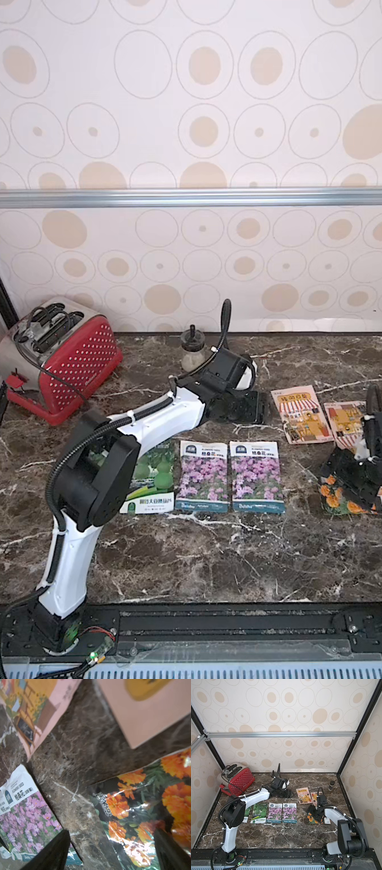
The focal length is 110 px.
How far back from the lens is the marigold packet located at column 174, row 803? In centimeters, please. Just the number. 7.7
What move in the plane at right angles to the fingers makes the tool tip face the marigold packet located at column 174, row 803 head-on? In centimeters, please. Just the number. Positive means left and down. [-4.5, -3.6]
